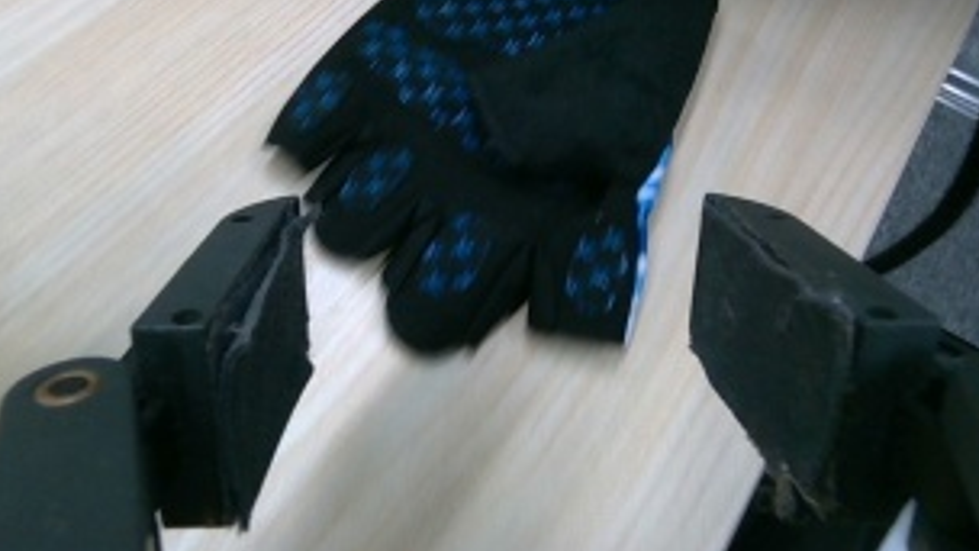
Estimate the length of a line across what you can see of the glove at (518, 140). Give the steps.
Actual size ≈ 8.4 cm
Edge pixels: (303, 83), (657, 177)
Apparent size = √((657 − 303)² + (177 − 83)²) = 366 px
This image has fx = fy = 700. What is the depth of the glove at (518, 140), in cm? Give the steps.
Distance = focal length × actual size ÷ apparent size = 700 × 8.4 ÷ 366 = 16.1 cm
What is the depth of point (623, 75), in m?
0.166
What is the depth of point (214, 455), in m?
0.069
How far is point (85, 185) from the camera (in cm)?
15.7
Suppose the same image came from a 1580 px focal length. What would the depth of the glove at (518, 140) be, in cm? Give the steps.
Distance = focal length × actual size ÷ apparent size = 1580 × 8.4 ÷ 366 = 36.3 cm
